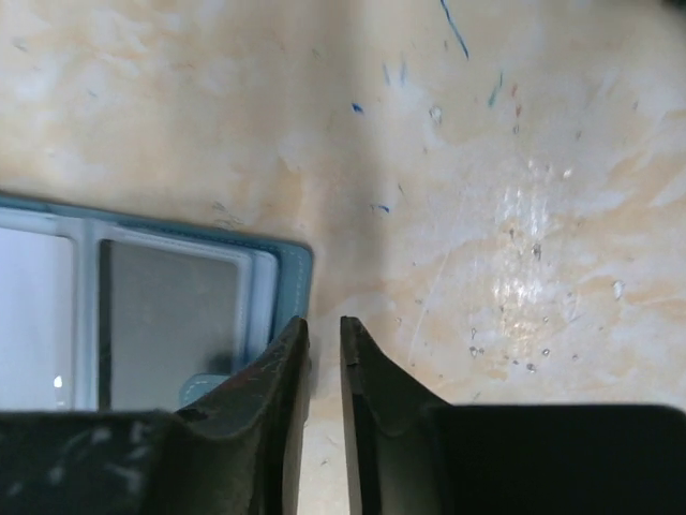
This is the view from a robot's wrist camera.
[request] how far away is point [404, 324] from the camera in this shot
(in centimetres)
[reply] Point [404, 324] sits about 16.8 centimetres away.
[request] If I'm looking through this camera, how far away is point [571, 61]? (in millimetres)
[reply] I'd estimate 143 millimetres.
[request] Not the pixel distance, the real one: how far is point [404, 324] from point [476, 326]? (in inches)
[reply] Close to 1.0 inches.
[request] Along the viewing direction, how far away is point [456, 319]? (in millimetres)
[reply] 165 millimetres from the camera.
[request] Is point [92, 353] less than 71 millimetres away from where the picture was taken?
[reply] No
